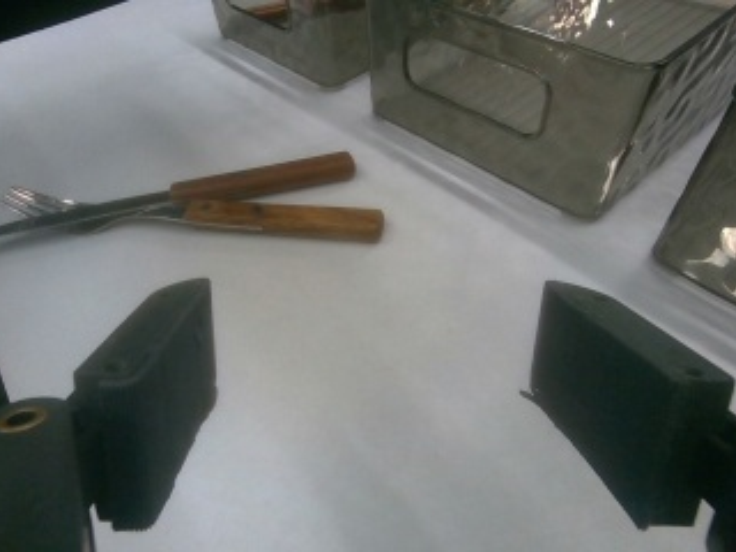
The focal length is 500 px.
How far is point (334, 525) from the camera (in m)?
0.16
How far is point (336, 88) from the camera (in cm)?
33.6
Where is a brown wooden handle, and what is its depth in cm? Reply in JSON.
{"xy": [323, 169], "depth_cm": 26.4}
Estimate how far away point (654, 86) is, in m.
0.18
